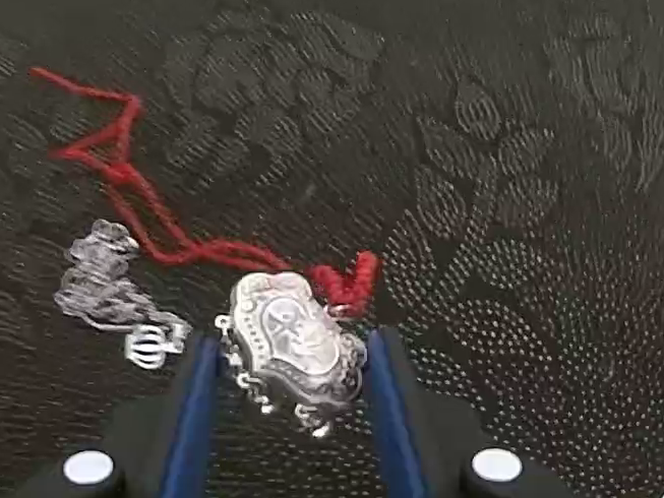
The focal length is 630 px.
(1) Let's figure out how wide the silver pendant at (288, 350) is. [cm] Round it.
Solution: Around 2 centimeters
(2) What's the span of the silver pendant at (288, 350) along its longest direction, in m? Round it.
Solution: Around 0.03 meters
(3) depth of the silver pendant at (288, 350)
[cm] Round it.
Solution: Around 12 centimeters
